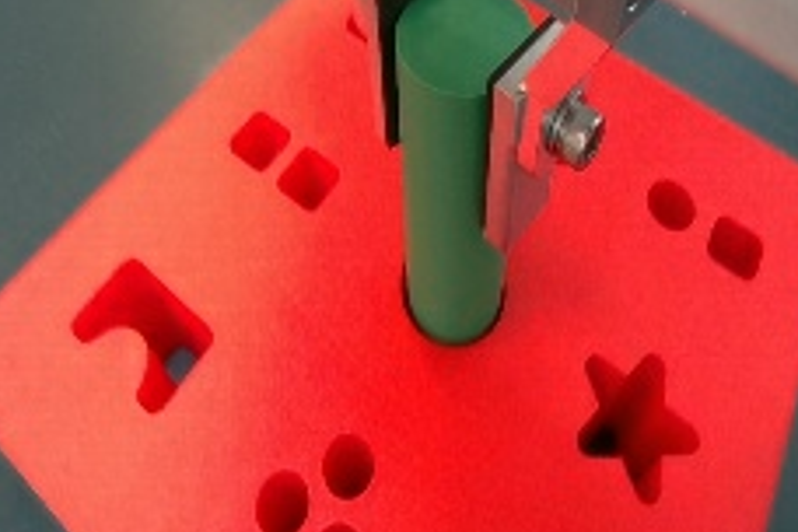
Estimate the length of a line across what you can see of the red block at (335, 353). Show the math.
Actual size: about 24.6 cm
Edges: (22, 275), (779, 465)
Size in the image = sqrt((779 - 22)^2 + (465 - 275)^2) = 780 px
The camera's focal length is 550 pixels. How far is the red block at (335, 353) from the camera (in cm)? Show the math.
Depth = focal length * actual size / size in the image = 550 * 24.6 / 780 = 17.3 cm
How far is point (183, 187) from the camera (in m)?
0.197
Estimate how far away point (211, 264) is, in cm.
18.4
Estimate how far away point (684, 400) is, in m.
0.172
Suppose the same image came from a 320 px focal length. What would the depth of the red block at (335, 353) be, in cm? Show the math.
Depth = focal length * actual size / size in the image = 320 * 24.6 / 780 = 10.1 cm
